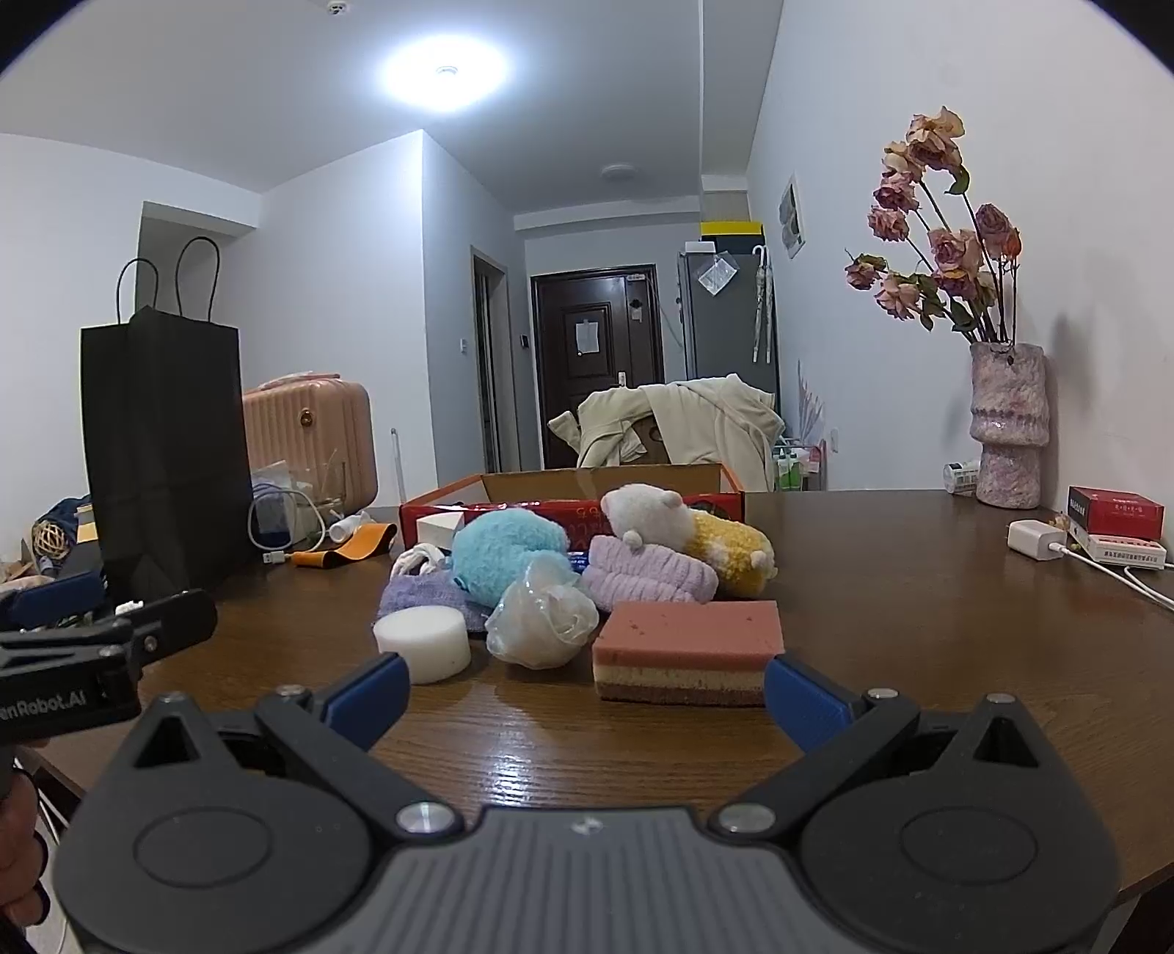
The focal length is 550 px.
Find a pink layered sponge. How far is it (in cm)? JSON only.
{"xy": [687, 650], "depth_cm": 26.6}
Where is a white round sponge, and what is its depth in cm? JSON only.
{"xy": [424, 643], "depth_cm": 30.7}
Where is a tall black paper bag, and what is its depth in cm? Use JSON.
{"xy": [166, 448], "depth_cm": 43.9}
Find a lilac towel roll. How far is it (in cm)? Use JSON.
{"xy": [650, 580], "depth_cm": 35.5}
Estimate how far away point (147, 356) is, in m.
0.409
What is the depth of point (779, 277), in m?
2.597
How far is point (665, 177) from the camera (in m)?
3.645
